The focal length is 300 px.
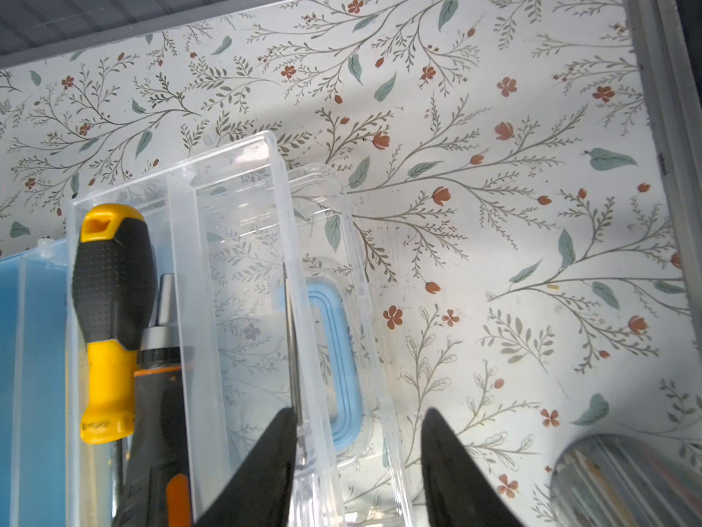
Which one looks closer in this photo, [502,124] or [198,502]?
[198,502]

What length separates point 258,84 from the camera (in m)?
0.312

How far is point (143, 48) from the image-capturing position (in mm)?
357

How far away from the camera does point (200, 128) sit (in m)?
0.320

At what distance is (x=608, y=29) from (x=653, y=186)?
134mm

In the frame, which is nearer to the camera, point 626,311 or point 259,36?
point 626,311

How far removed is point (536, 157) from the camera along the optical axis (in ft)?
0.782

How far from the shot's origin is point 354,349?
249mm

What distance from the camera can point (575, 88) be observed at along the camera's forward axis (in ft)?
0.785

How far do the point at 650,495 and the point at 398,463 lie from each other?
145 mm

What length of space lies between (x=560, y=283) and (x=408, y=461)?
0.172m

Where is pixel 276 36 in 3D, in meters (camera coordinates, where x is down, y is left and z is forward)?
(-0.230, 0.080, 0.316)

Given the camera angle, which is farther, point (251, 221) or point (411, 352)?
point (251, 221)

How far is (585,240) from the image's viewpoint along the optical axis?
0.726 ft

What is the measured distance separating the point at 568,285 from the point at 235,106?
347 mm

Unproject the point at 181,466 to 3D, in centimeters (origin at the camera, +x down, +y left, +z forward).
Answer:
(8.7, 7.8, 14.0)

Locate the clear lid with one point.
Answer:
(271, 219)

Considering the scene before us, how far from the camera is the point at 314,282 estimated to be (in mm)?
265
